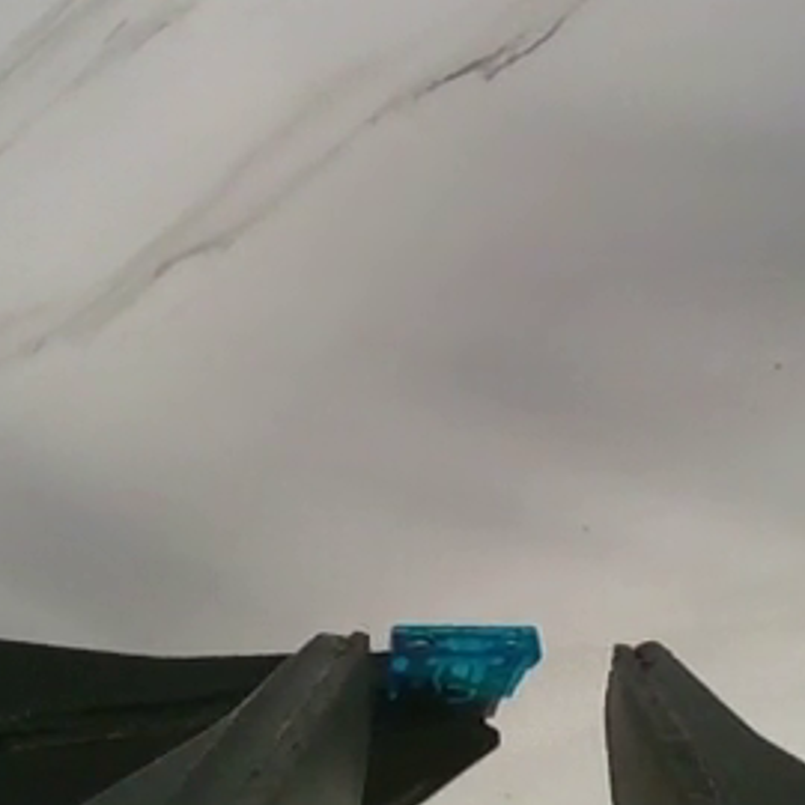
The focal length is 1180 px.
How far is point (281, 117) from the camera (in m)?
0.408
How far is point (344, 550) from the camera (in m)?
0.391
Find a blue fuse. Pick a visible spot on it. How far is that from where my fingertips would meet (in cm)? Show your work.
Where the fingertips would meet: at (464, 665), depth ≈ 14.9 cm
Blue fuse: at (436, 663), depth ≈ 14.7 cm
Forward = object depth − fingertip depth = 14.7 − 14.9 = -0.2 cm
Right of the fingertips ≈ -0.3 cm
Down from the fingertips ≈ 0.0 cm
Distance = √(forward² + right² + down²) = √((-0.2)² + (-0.3)² + 0.0²) = 0.4 cm
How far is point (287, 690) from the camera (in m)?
0.119
